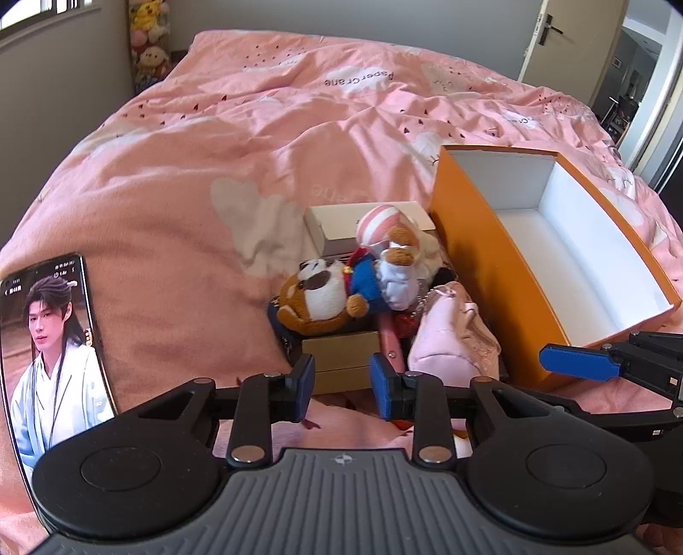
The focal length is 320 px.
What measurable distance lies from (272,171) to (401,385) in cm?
32.1

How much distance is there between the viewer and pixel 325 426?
174mm

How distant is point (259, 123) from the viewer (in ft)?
1.404

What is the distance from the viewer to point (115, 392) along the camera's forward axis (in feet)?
0.437

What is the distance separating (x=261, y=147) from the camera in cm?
38.8

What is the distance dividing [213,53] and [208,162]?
2.701ft

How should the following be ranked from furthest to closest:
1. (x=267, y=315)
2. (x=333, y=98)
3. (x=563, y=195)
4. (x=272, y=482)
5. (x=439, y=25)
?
1. (x=439, y=25)
2. (x=333, y=98)
3. (x=563, y=195)
4. (x=267, y=315)
5. (x=272, y=482)

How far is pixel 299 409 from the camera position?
103 mm

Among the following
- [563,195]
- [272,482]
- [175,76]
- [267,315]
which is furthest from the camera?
[175,76]

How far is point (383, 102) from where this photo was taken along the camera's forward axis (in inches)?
26.16

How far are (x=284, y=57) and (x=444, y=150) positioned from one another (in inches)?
32.54

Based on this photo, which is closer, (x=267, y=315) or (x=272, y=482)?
(x=272, y=482)

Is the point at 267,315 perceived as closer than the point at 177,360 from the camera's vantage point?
No

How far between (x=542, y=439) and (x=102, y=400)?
0.182 metres

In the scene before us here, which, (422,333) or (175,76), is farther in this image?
(175,76)

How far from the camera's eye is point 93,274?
0.520ft

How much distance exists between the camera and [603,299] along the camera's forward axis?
0.345 meters

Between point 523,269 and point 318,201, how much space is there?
246 mm

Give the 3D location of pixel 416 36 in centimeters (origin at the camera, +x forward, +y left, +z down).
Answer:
(157.5, -48.5, -162.2)

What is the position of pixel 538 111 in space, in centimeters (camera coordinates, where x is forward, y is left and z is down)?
(91.8, -75.4, -66.6)

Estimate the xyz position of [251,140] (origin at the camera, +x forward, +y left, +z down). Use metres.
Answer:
(0.384, 0.122, -0.194)

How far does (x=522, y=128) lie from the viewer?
2.386 ft

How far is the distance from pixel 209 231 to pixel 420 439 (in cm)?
23.8
